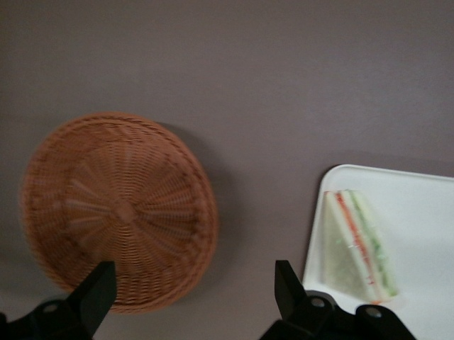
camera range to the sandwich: 40.1 cm
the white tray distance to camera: 38.5 cm
